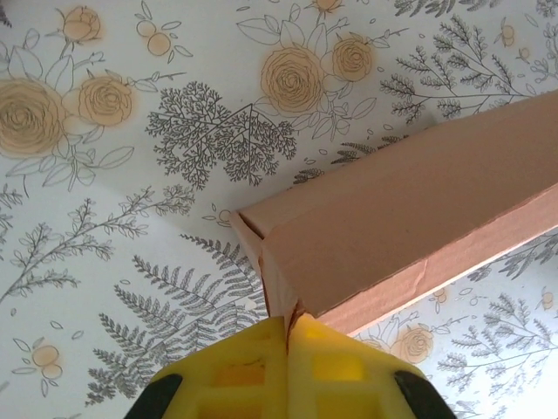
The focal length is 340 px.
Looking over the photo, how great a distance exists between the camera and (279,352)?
71 mm

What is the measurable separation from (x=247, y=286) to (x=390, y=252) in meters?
0.131

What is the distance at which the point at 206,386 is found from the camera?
61 millimetres

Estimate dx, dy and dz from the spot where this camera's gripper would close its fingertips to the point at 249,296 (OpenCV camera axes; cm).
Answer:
(-2.2, 1.9, 11.6)

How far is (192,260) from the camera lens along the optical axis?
0.659ft

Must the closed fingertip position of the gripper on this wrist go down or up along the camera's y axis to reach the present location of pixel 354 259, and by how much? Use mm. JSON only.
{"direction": "up", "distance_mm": 21}

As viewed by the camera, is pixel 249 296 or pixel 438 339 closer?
pixel 249 296

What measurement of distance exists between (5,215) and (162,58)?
4.65 inches

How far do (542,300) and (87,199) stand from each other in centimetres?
33.1

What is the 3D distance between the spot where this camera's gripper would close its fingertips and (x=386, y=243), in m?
0.037

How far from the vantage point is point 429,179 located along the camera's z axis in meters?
0.115

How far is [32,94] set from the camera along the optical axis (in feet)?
0.574

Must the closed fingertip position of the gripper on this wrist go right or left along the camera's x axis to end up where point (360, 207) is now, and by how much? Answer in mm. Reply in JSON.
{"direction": "right", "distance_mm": 24}

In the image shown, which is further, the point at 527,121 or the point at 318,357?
the point at 527,121

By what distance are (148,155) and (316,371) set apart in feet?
0.519

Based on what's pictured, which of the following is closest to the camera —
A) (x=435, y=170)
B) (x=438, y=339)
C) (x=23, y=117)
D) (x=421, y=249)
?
(x=421, y=249)

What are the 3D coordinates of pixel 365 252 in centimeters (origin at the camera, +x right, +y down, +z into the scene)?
(2.3, 1.2, 9.5)

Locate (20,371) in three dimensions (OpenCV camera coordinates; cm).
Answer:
(-14.3, 8.8, 18.5)

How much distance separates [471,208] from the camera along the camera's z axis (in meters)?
0.102

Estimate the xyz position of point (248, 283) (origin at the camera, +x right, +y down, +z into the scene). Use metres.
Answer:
(-0.020, 0.045, 0.209)

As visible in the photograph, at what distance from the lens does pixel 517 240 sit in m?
0.114

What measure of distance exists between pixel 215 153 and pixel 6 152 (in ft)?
0.352

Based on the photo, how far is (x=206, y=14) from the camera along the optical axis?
7.51 inches

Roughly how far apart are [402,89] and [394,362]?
0.650ft

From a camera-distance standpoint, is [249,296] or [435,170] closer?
[435,170]

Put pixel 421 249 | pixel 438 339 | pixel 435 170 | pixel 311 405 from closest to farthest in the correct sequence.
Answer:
pixel 311 405 → pixel 421 249 → pixel 435 170 → pixel 438 339

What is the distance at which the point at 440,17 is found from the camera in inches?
8.81
